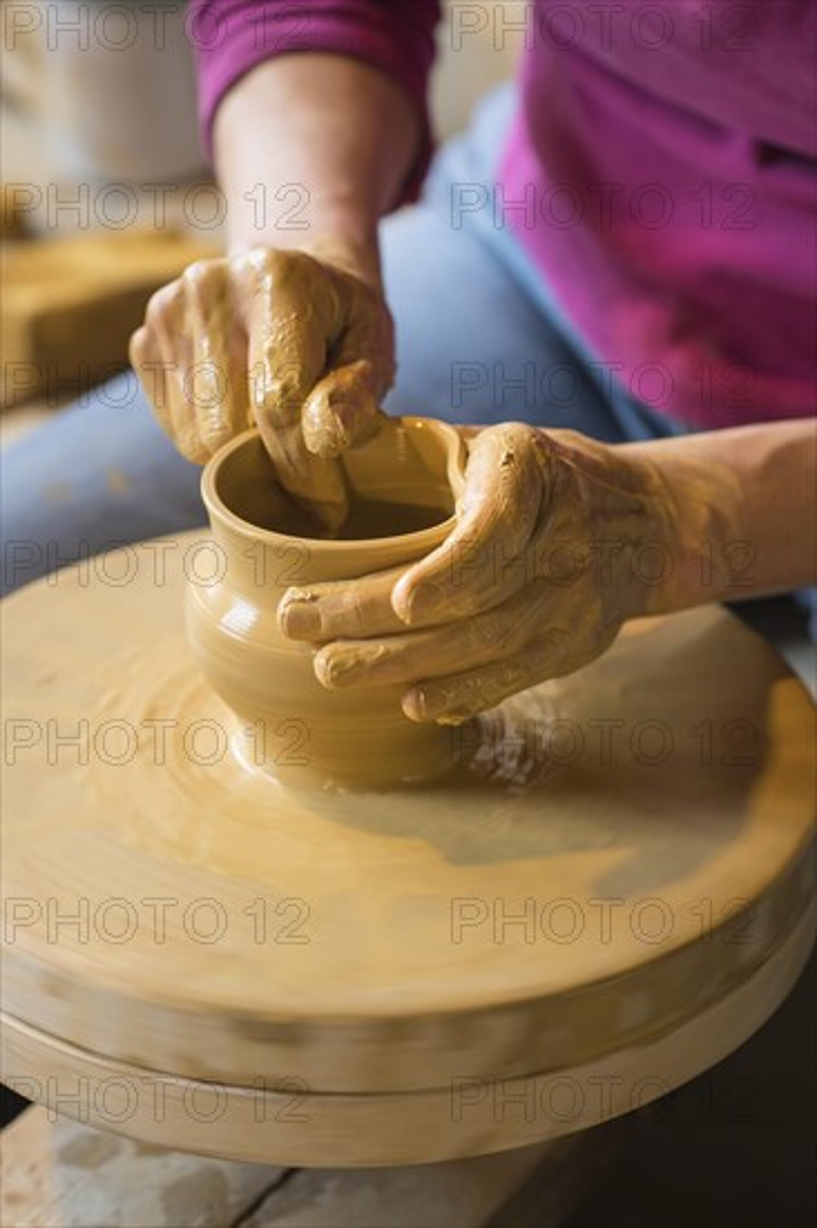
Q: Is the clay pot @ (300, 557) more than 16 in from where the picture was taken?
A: yes
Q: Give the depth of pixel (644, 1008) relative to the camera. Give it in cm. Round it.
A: 88 cm
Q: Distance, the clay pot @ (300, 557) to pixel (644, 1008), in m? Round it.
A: 0.21 m
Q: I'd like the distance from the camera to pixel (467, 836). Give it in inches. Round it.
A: 36 in
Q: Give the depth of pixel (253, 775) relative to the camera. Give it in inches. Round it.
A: 38 in
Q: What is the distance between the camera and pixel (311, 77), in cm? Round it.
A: 122 cm
